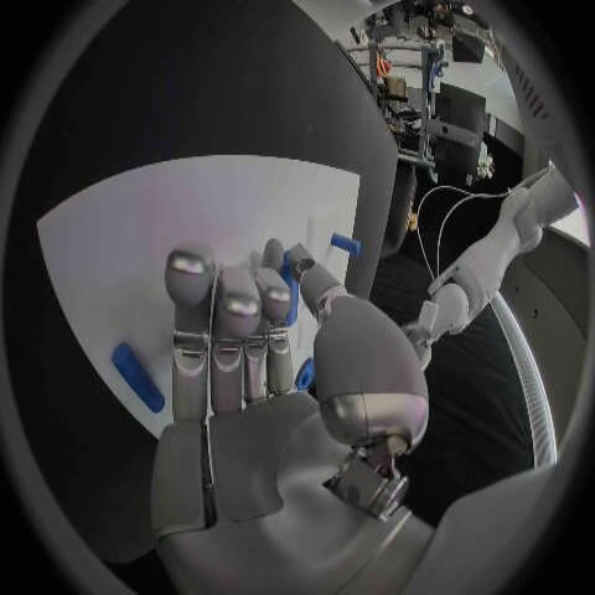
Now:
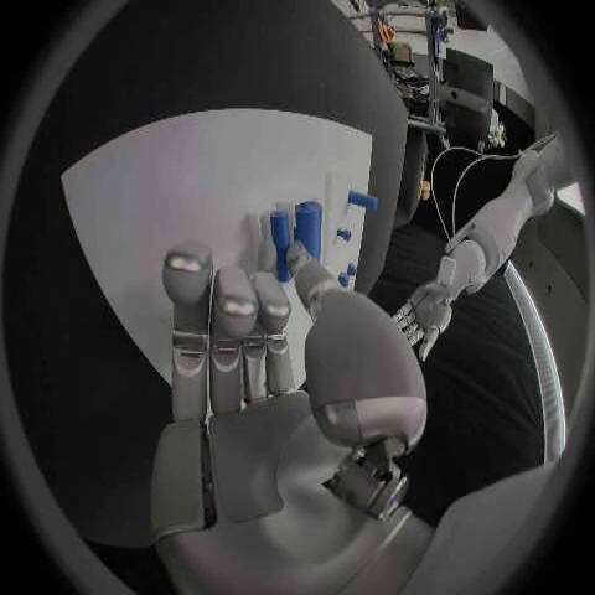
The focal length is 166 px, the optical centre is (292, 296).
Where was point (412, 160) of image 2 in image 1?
[401, 193]
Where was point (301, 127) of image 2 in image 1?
[283, 174]
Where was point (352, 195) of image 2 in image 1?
[336, 238]
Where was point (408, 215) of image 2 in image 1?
[395, 246]
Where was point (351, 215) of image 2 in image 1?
[334, 258]
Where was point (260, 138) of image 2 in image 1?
[237, 189]
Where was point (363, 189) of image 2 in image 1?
[348, 232]
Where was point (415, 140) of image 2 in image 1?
[404, 174]
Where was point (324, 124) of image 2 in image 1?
[308, 169]
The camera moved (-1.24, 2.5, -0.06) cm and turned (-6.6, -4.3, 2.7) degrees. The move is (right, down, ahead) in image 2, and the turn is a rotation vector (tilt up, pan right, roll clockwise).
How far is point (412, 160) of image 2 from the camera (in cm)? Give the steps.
Same point in image 1: (401, 193)
Lens distortion: too large to triangulate
Depth by eye ≈ 88.6 cm
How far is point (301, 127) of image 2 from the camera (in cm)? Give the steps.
Same point in image 1: (283, 174)
Lens distortion: too large to triangulate
Depth by eye ≈ 13.2 cm
